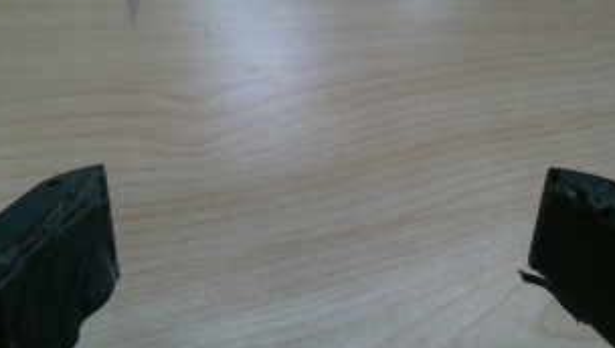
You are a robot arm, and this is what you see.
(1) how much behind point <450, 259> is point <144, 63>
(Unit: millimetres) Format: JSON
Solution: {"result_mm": 45}
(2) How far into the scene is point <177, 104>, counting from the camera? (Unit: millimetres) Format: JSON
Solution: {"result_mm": 174}
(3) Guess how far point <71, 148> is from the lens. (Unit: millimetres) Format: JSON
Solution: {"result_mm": 151}
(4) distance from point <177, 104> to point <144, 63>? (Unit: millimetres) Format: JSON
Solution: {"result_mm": 32}
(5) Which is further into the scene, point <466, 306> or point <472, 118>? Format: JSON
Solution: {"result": "point <472, 118>"}
